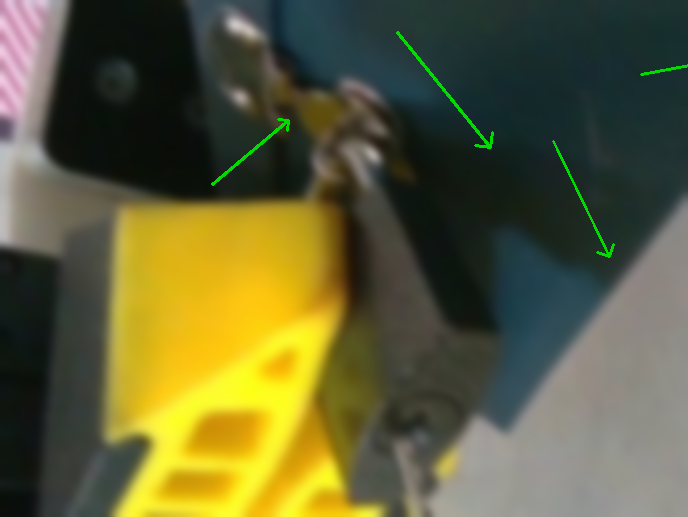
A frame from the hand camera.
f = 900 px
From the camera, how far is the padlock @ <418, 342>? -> 9.7 cm
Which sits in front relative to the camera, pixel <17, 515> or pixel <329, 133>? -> pixel <329, 133>
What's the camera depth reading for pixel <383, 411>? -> 10.1 cm
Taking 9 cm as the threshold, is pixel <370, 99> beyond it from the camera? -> yes
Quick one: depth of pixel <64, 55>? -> 18.7 cm
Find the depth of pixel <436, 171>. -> 12.3 cm
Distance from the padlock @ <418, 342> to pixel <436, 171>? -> 3.4 cm
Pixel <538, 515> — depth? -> 27.1 cm
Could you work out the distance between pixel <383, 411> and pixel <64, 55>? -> 11.7 cm
